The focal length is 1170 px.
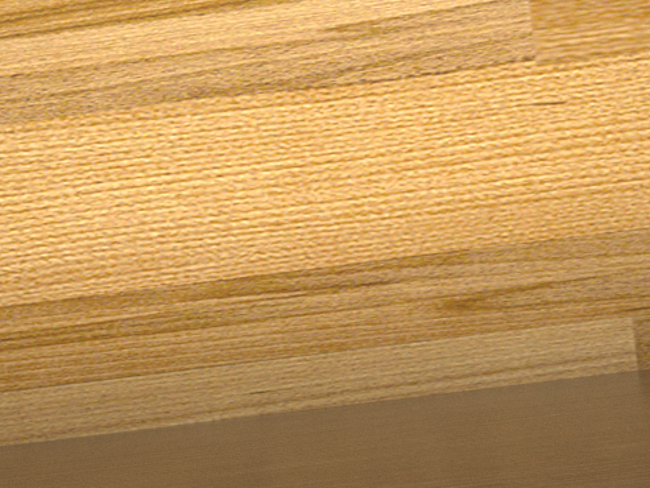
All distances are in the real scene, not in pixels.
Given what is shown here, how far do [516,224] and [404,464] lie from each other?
21.3 inches

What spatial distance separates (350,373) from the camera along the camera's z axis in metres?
1.25

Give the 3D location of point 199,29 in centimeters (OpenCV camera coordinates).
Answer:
(-13, -23, 128)

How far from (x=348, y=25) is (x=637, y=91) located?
317mm

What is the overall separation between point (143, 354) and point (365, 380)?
0.24m

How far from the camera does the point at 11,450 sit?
1.20m

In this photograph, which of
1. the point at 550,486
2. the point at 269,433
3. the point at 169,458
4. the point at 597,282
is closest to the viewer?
the point at 550,486

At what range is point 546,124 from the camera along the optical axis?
125cm

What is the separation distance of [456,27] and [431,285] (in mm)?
279

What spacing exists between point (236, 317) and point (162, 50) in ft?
0.98

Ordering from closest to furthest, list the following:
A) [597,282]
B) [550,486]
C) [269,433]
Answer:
[550,486] → [269,433] → [597,282]

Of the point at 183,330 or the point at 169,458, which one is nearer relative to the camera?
the point at 169,458

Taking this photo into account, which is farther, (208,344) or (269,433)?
(208,344)

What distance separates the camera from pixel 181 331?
1261mm

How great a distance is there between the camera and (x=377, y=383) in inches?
49.0

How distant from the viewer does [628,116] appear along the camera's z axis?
1.24m

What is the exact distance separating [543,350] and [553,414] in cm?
32

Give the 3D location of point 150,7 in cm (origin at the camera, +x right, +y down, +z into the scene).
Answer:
(-19, -26, 128)

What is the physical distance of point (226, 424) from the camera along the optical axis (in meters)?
1.20

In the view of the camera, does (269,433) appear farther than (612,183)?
No

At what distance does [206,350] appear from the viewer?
49.6 inches

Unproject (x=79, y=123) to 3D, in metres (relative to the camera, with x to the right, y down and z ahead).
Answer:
(-0.26, -0.13, 1.28)

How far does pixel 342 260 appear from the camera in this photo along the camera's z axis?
1.25m
